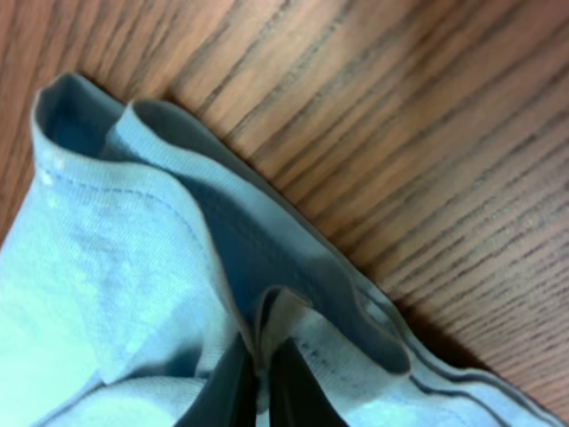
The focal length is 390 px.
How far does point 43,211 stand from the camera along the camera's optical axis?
0.112m

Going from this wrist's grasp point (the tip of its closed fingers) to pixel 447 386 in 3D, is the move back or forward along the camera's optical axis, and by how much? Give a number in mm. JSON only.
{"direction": "forward", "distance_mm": 21}

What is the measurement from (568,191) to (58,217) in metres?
0.131

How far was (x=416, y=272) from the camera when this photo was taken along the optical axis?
0.108 meters

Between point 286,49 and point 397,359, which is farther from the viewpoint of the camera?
point 397,359

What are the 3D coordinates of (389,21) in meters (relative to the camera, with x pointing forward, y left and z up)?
(0.082, -0.022, 0.040)

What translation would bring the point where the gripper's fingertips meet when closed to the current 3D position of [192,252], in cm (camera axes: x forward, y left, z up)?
(1.1, 2.0, 2.4)

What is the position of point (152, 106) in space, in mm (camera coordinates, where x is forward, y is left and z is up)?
(97, 34, 28)

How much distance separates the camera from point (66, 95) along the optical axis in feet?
0.329

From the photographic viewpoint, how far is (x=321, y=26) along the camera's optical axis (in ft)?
0.278

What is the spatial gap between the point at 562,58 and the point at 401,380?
0.086m

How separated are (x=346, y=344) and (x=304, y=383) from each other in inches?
1.65

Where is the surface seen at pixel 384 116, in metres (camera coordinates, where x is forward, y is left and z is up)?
(0.091, -0.023, 0.022)

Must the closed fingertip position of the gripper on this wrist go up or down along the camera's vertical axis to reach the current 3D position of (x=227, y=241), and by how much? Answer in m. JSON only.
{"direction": "up", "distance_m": 0.027}

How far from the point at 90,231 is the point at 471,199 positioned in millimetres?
103

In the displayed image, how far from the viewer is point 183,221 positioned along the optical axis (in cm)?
10.2

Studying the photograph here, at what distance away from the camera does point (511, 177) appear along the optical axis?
0.092 metres

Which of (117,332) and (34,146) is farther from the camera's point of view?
(117,332)

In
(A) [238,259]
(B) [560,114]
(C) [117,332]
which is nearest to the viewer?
(B) [560,114]

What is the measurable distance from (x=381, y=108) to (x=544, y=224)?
4.8 cm

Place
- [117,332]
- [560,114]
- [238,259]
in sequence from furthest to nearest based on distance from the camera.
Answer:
[117,332]
[238,259]
[560,114]

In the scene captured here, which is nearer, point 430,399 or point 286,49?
point 286,49

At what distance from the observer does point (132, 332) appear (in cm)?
12.6

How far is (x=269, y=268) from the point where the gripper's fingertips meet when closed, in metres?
0.023

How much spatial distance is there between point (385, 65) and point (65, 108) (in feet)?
0.273

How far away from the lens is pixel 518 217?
0.096 metres

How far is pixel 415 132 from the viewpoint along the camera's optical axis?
0.091 meters
